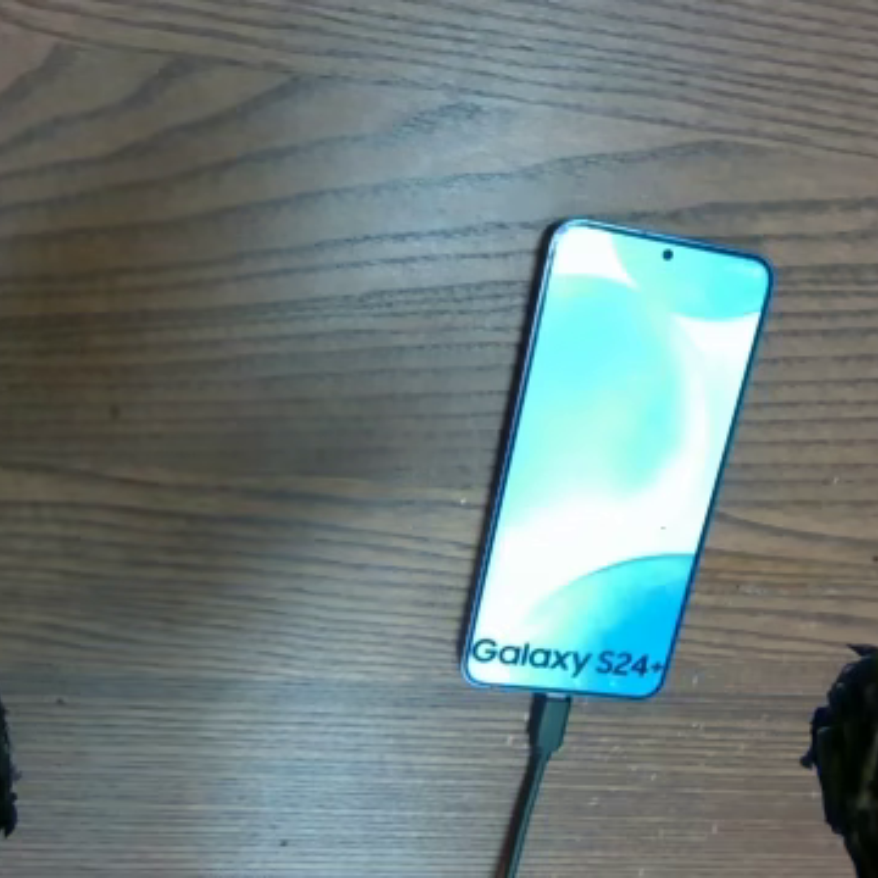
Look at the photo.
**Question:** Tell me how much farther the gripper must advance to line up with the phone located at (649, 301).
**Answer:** 0.170 metres

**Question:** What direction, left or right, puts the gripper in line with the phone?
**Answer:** Right

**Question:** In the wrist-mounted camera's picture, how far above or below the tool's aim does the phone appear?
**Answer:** Up 0.003 metres

